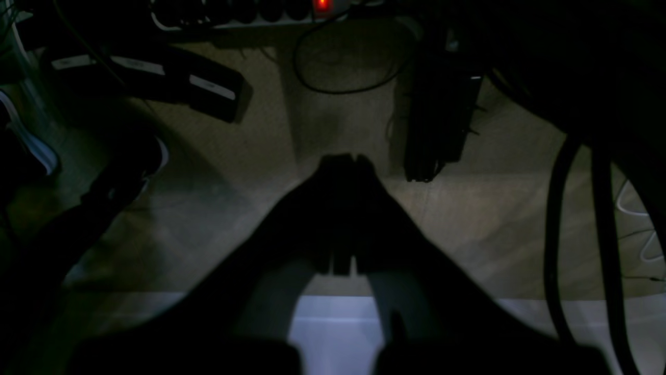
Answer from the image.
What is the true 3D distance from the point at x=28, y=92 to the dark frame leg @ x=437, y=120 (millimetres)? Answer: 911 millimetres
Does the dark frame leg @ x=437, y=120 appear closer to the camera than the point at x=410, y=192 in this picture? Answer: yes
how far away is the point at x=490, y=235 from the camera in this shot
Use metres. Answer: 0.868 metres
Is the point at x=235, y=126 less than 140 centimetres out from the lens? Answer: yes
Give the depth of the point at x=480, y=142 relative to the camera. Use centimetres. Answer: 65.9 centimetres
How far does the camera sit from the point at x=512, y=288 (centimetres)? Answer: 105.4 centimetres
